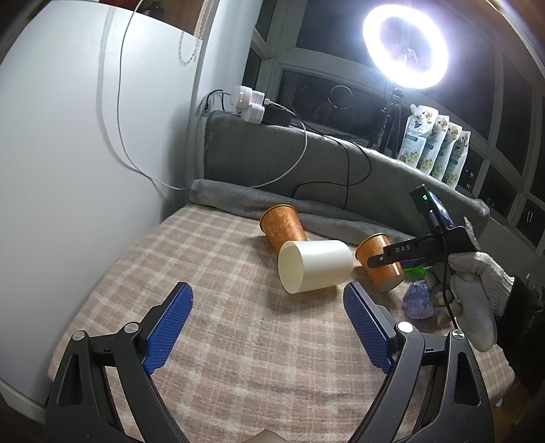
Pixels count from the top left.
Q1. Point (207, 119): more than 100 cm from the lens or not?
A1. Nope

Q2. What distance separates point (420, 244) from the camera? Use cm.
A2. 21.0

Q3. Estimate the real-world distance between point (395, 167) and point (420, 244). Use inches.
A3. 10.0

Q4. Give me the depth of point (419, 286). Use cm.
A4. 26.1

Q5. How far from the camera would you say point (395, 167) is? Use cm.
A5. 39.1

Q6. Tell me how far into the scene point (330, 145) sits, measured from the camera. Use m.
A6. 0.403

